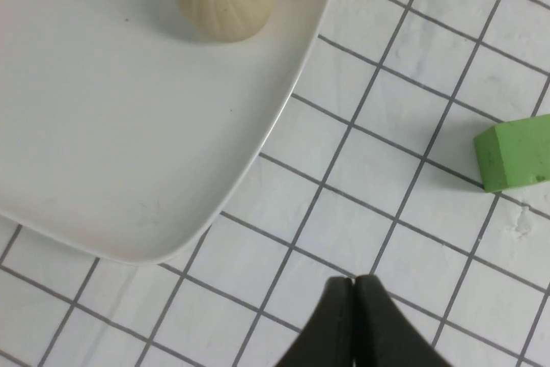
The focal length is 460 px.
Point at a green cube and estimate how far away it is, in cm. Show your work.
Position in the image: (524, 151)
Opposite edges: (516, 120), (529, 185)
Span in pixels = √((529 - 516)² + (185 - 120)²) = 66 px
True span ≈ 3.5 cm
Depth = focal length × true span / span in pixels = 460 × 3.5 / 66 = 24.4 cm
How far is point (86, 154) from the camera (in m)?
0.27
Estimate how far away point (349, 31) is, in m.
0.29
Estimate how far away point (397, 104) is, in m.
0.28
